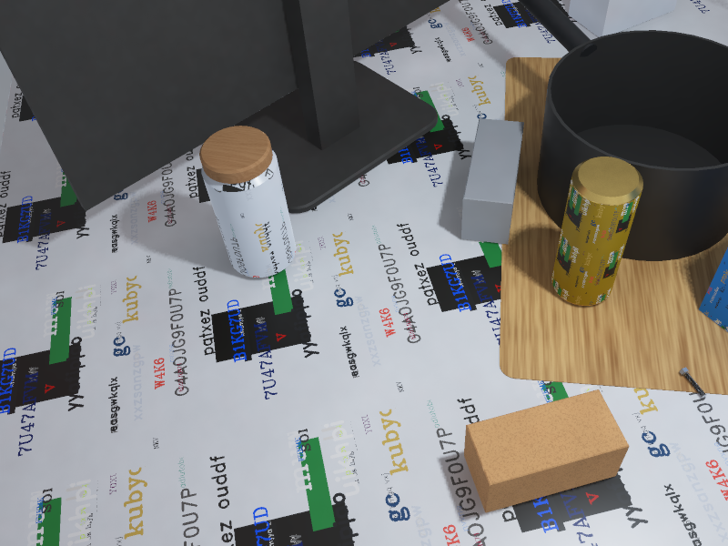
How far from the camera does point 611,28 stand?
89.5cm

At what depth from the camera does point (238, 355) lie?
643 millimetres

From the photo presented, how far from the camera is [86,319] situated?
2.234 ft

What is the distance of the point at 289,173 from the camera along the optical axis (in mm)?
774

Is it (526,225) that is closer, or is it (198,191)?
(526,225)

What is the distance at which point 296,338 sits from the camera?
65.0cm

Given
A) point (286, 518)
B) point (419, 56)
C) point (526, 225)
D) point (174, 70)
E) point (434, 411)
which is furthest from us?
point (419, 56)

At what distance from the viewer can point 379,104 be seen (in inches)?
32.96

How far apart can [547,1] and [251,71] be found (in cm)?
30.4

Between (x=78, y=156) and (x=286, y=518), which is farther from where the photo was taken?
(x=78, y=156)

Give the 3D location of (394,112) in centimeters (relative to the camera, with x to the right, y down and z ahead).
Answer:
(3.4, -18.1, 82.6)

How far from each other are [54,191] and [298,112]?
0.28m

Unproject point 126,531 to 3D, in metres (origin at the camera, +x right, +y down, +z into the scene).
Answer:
(-0.178, 0.194, 0.549)

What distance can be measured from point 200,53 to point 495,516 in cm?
45.9

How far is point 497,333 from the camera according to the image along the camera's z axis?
63.8 centimetres

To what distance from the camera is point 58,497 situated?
1.872ft

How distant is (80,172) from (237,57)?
17.7cm

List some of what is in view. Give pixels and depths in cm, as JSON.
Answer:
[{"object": "pot", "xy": [642, 122], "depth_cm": 78.5}, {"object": "can", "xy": [595, 228], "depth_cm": 57.0}, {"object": "box", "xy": [543, 449], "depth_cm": 51.2}, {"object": "block", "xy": [491, 181], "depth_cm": 67.7}]
